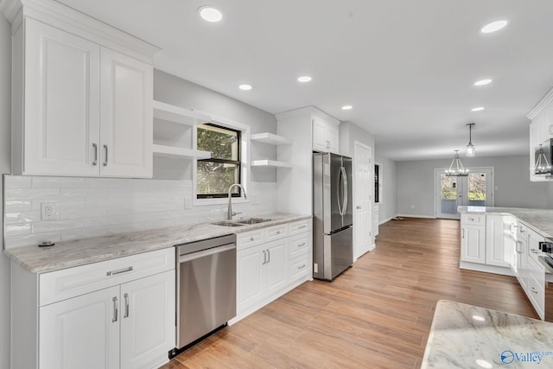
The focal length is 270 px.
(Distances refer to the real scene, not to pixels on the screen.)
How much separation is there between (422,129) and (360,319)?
13.1ft

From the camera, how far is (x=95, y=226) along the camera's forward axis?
2164 millimetres

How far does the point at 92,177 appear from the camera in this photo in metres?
2.03

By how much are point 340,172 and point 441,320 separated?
335 centimetres

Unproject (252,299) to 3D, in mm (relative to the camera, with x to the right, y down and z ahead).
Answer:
(-250, 1207, 2863)

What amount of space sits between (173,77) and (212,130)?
756mm

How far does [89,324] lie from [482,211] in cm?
523

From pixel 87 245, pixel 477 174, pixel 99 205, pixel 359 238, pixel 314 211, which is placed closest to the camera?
pixel 87 245

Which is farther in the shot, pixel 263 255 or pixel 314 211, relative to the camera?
pixel 314 211

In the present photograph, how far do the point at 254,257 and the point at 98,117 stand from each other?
1877 mm

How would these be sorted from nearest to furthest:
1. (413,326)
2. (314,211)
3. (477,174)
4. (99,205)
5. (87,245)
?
(87,245), (99,205), (413,326), (314,211), (477,174)

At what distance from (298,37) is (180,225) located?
2.06m

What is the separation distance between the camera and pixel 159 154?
2477mm

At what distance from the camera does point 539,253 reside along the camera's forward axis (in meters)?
2.53

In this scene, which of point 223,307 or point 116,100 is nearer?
point 116,100

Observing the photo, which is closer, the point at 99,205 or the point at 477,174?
the point at 99,205

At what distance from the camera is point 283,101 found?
359 centimetres

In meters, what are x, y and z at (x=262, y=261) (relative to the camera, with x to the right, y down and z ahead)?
(-0.16, 0.84, 2.99)

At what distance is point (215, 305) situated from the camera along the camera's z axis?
2.40 meters

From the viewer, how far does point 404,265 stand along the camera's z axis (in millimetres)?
4602

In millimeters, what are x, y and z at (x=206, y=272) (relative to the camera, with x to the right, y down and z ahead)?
(-592, 750, 2318)

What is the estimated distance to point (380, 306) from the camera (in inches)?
120

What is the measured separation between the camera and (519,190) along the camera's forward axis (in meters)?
9.37
